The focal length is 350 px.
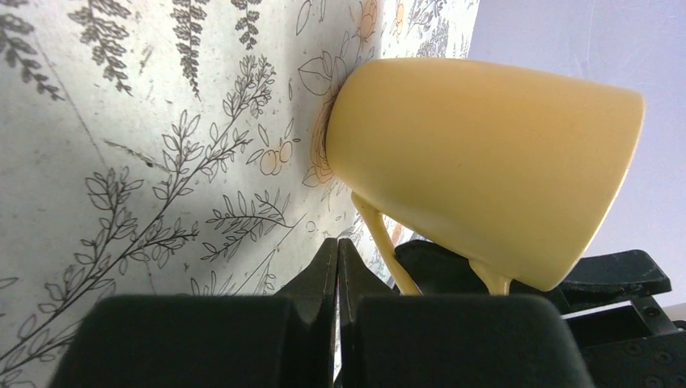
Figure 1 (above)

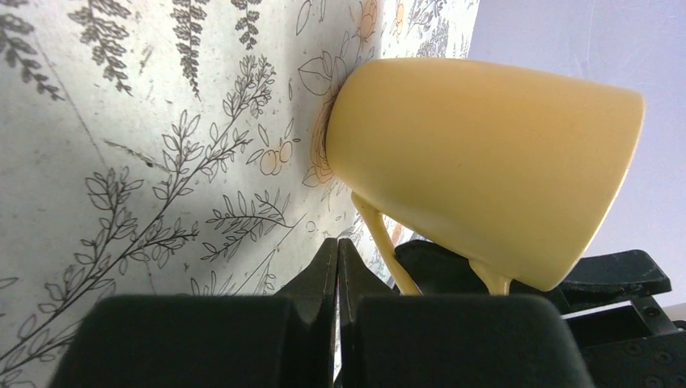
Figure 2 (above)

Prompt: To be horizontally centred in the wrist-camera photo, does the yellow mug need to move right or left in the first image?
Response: left

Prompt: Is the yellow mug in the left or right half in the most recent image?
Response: right

